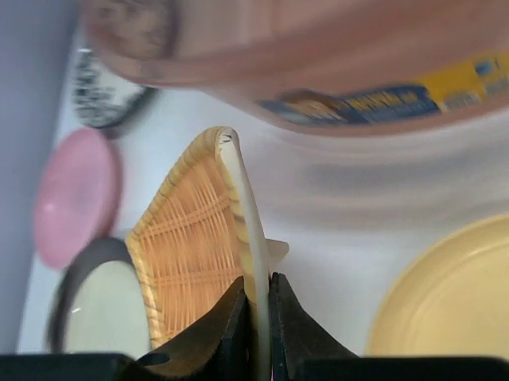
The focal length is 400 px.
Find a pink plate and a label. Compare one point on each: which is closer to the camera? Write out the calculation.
Pink plate: pixel (78, 196), depth ≈ 55.8 cm
Label: pixel (463, 86), depth ≈ 20.7 cm
Depths: 20.7 < 55.8
Answer: label
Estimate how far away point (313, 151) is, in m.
0.330
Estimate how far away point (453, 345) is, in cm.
23.5
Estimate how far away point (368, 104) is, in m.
0.228
